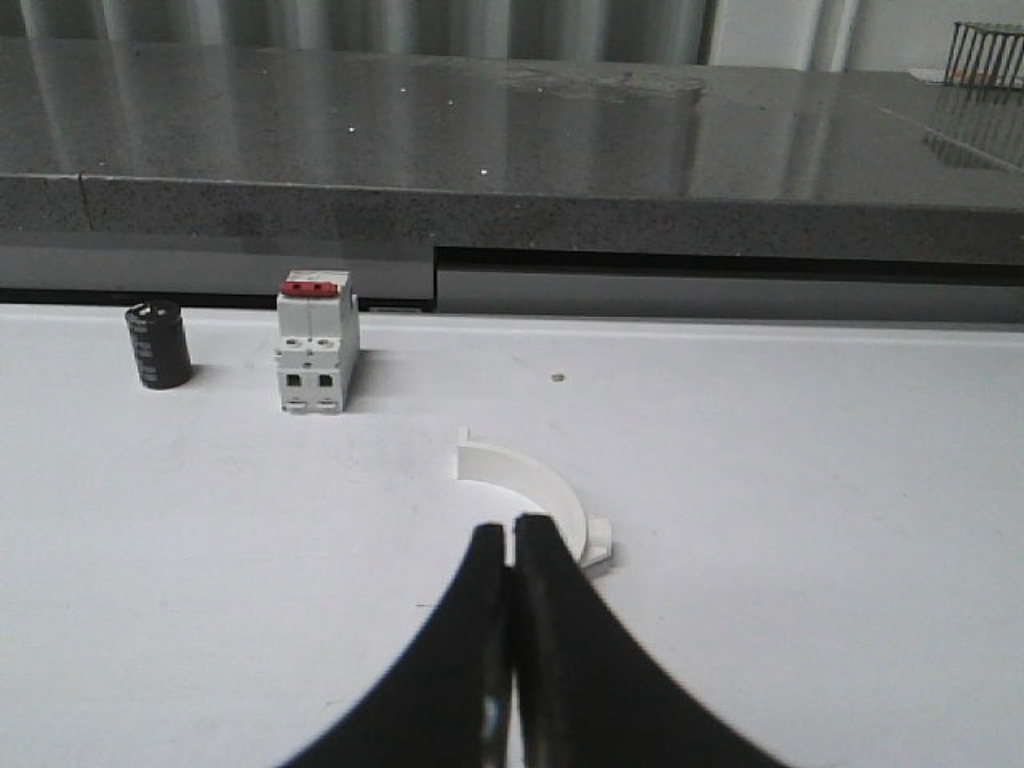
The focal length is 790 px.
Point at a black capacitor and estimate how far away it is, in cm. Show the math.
Location: (162, 360)
Endpoints: (150, 301), (167, 387)
Size in the image = √((167 - 150)² + (387 - 301)²) = 88 px
True size ≈ 5.2 cm
Depth = focal length × true size / size in the image = 790 × 5.2 / 88 = 46.7 cm
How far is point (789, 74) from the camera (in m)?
1.02
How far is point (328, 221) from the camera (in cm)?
53.3
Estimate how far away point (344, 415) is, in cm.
46.2
